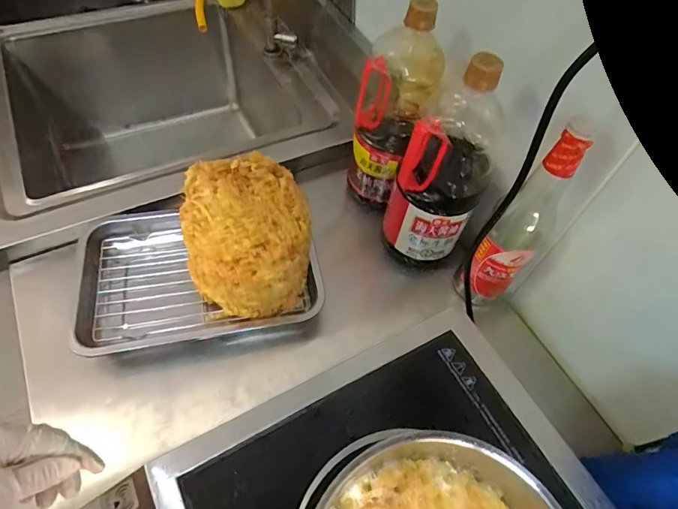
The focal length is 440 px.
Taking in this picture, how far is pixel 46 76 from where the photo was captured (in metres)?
1.021

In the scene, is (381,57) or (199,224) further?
(381,57)

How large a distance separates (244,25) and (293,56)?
24.3 cm

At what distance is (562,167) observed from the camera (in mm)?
420

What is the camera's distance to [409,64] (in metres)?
0.563

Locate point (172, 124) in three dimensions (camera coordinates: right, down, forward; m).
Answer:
(-0.450, -0.351, 1.177)

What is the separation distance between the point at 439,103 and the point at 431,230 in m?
0.155

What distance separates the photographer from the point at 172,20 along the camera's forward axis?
104.0cm

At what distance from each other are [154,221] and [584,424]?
0.647m

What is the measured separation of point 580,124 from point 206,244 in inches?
15.06

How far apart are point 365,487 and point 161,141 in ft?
3.651

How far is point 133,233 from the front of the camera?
62.5cm

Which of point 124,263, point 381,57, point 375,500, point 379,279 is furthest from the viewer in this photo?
point 379,279

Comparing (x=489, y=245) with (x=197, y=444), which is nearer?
(x=197, y=444)

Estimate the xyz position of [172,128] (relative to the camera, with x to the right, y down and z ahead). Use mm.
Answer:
(-453, -341, 1185)

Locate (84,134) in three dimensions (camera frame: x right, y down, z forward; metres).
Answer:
(-0.664, -0.314, 1.138)

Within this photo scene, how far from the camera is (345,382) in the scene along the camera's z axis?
43.1 centimetres

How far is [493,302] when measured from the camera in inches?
25.70

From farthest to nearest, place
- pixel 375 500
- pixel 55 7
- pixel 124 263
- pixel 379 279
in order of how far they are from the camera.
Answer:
pixel 55 7 → pixel 379 279 → pixel 124 263 → pixel 375 500

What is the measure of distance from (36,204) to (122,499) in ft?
1.570

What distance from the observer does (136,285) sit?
0.590m

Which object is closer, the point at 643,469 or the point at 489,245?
the point at 643,469

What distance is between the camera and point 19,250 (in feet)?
2.012
